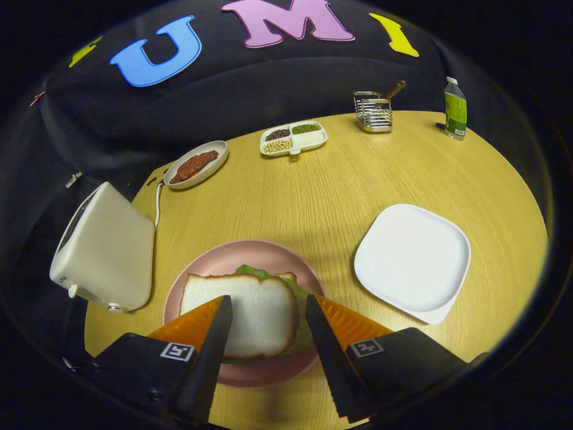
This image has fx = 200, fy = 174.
- What distance separates the round pink plate from the camera? If it isn't there, say 'missing'.
- 24.4 centimetres.
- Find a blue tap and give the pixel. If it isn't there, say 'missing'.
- missing
- Taking the round light-wood table seen at (336, 184) as the reference, how far behind it is the point at (212, 113) in depth? If it isn't there, say 'missing'.
- 19.7 centimetres.
- Estimate the camera's range to the cream-coloured toaster. If it isn't there, say 'missing'.
- 17.6 centimetres.
